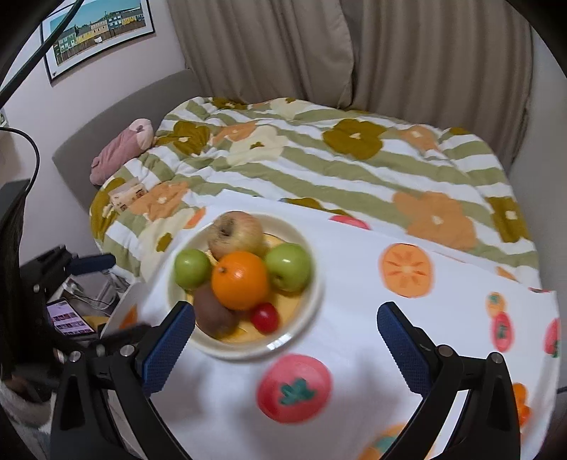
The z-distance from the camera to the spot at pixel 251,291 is 7.8 in.
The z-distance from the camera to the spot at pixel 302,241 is 10.5 in.
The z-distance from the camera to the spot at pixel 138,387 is 1.8 in.
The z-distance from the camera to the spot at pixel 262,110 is 43.9 in.
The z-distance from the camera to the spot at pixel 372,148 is 26.9 in.
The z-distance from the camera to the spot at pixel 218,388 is 7.6 in.
